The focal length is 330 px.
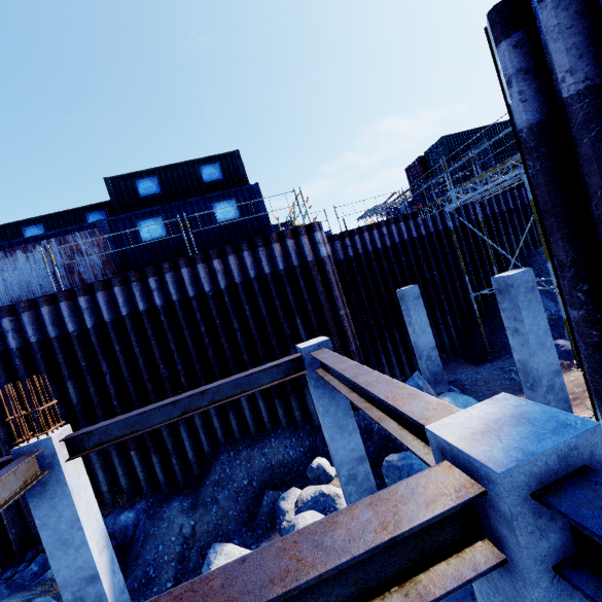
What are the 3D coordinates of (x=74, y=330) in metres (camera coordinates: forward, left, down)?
(9.93, 6.64, 0.87)

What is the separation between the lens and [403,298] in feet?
40.5

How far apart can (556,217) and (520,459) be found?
291 cm

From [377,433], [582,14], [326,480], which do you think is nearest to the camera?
[582,14]

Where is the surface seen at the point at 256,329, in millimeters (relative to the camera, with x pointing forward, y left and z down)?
(10877, 1430, 934)

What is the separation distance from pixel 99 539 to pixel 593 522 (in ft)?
24.4

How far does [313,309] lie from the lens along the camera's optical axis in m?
11.2

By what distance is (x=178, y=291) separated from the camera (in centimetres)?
1054

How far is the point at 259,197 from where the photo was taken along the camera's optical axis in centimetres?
1346

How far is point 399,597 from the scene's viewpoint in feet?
5.12

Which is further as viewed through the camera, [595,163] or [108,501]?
[108,501]

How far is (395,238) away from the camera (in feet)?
52.8

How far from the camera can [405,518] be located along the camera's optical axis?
156 centimetres

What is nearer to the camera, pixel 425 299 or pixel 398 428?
pixel 398 428

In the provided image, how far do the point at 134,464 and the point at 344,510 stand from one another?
10.6m

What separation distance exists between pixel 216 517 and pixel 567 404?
9.15 meters

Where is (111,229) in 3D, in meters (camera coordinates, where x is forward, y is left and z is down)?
(12.50, 7.01, -2.66)

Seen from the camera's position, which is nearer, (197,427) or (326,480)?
(326,480)

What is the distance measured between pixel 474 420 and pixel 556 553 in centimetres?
65

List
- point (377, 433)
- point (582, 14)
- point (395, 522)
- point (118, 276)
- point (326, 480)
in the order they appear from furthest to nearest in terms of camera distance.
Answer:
point (118, 276)
point (377, 433)
point (326, 480)
point (582, 14)
point (395, 522)

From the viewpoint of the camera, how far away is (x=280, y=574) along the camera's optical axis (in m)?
1.48

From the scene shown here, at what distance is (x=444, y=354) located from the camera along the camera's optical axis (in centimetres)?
1643

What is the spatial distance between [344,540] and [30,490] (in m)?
6.38
